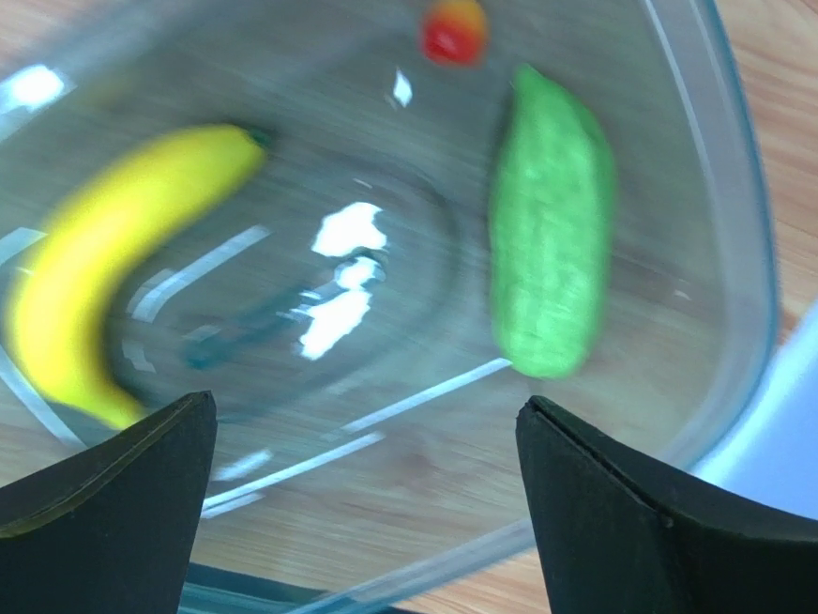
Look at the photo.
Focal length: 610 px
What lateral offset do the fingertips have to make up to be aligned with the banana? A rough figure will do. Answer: Left by 72mm
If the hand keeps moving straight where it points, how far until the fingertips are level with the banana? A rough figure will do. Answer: About 109mm
